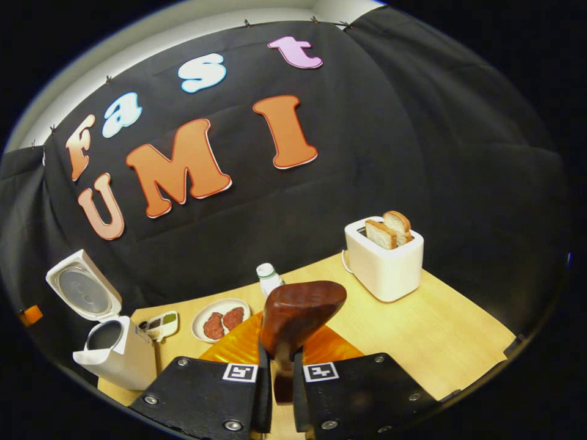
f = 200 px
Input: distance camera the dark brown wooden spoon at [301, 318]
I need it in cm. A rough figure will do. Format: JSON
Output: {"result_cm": 7}
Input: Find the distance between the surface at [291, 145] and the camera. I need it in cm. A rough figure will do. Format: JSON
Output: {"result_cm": 66}
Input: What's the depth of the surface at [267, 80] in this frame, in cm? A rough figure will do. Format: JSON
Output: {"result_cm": 56}
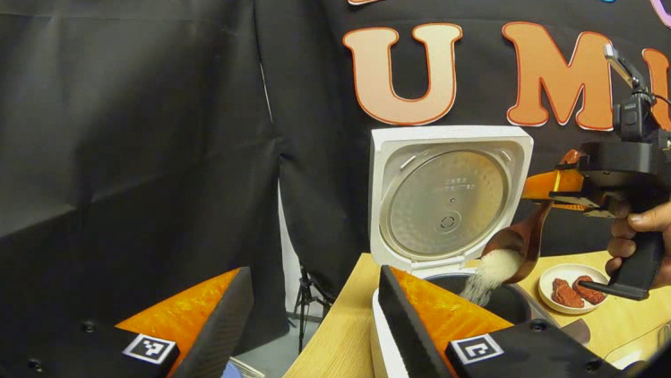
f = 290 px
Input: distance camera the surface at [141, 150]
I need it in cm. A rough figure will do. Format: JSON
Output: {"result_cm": 49}
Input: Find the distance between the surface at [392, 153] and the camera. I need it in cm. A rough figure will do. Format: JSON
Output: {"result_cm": 33}
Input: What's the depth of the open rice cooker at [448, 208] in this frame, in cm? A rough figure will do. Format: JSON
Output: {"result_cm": 39}
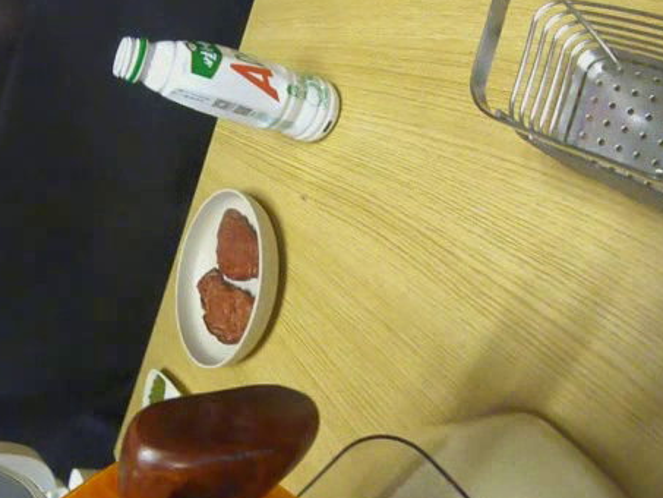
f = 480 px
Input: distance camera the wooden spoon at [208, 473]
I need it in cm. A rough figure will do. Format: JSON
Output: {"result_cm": 7}
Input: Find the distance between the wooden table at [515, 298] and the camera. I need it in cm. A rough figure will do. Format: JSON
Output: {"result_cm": 27}
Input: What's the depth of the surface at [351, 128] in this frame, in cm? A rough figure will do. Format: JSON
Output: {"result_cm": 41}
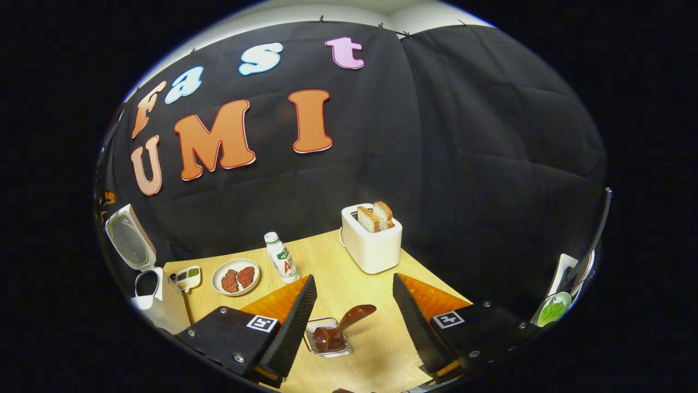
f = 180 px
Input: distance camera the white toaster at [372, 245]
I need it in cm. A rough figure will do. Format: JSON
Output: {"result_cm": 42}
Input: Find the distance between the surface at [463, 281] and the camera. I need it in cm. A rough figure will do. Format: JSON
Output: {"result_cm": 68}
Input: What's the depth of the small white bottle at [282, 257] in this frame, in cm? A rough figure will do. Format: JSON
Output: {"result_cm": 42}
